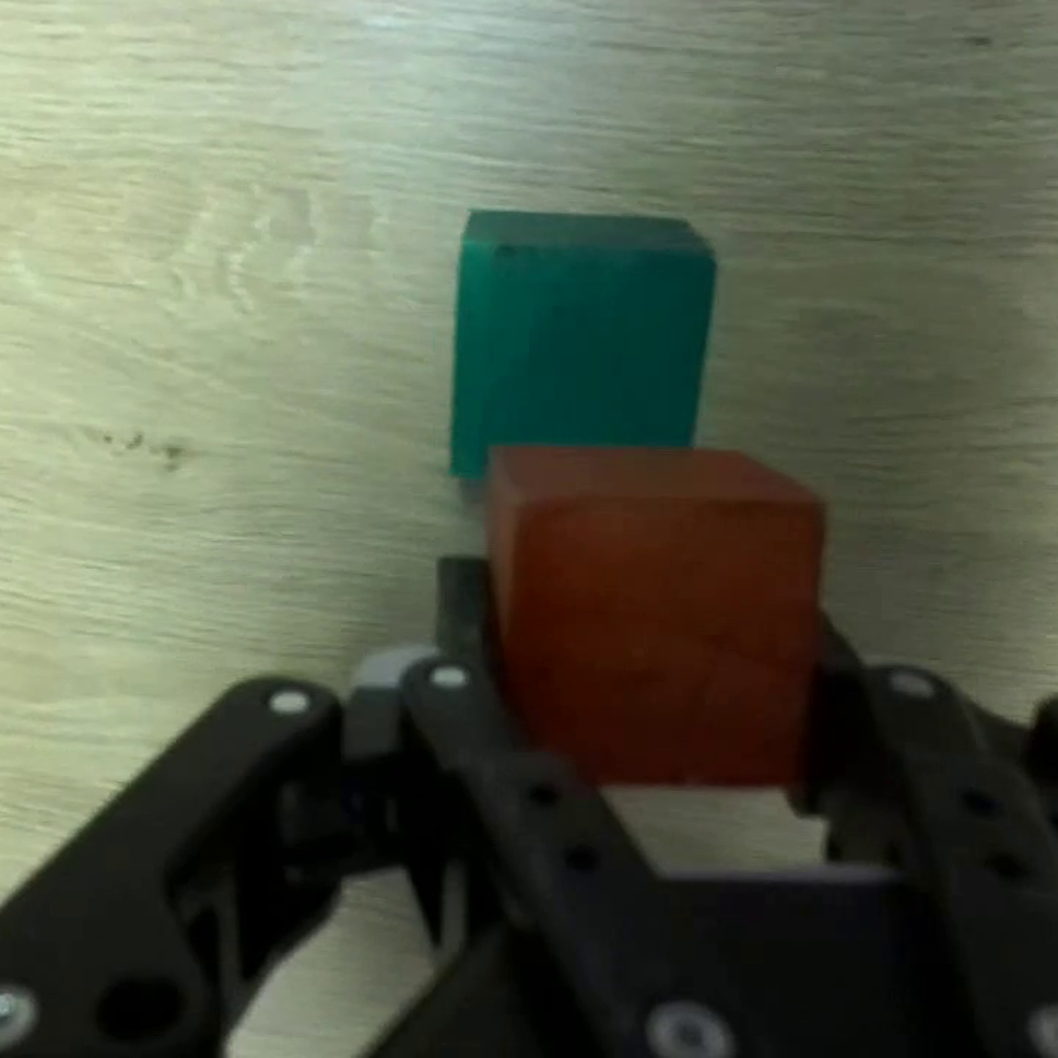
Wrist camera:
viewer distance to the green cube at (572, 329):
21 centimetres
